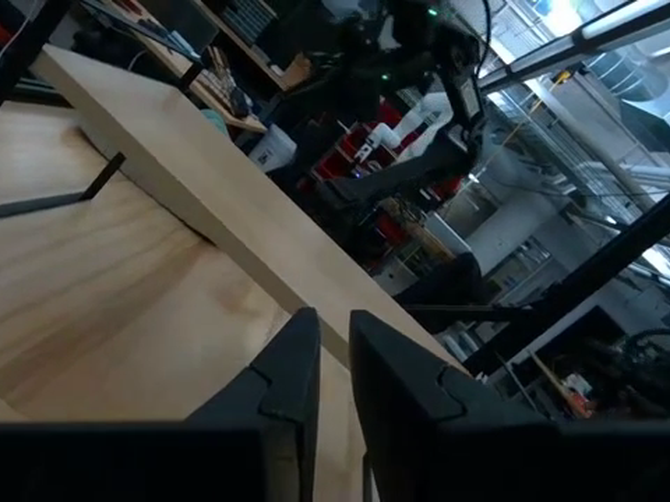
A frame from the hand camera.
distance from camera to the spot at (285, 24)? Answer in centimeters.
300
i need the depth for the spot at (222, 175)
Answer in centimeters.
36
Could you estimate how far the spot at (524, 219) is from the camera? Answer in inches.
148
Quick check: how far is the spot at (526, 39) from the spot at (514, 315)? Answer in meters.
3.10
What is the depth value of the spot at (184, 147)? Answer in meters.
0.33
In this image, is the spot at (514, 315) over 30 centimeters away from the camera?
yes
